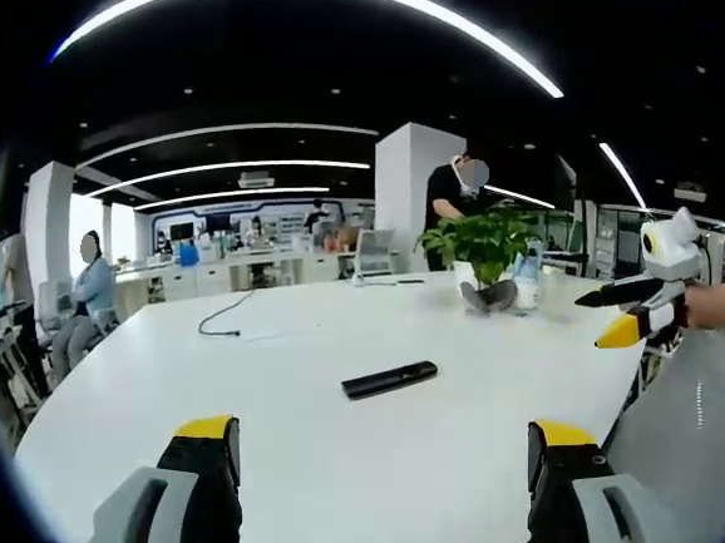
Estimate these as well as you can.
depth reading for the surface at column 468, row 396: 12.6 inches.
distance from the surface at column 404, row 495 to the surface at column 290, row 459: 4.9 inches.
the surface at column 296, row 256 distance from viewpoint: 110.8 inches.
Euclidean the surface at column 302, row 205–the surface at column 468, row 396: 216.9 inches.
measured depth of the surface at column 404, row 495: 6.8 inches.
